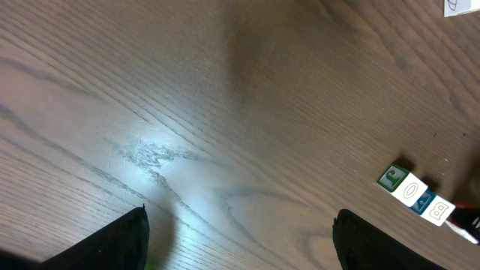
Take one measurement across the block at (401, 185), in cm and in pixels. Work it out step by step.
Real span ~ 3.1 cm
Opposite edges: (393, 196), (411, 173)
Span in the image = sqrt((411 - 393)**2 + (196 - 173)**2) = 29 px
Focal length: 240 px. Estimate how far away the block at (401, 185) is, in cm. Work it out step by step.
Depth = focal length * real span / span in the image = 240 * 3.1 / 29 = 25.7 cm
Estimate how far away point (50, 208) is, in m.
0.256
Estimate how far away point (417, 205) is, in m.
0.266
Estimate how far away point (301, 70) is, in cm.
24.9
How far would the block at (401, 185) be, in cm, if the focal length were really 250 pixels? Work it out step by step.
Depth = focal length * real span / span in the image = 250 * 3.1 / 29 = 26.7 cm
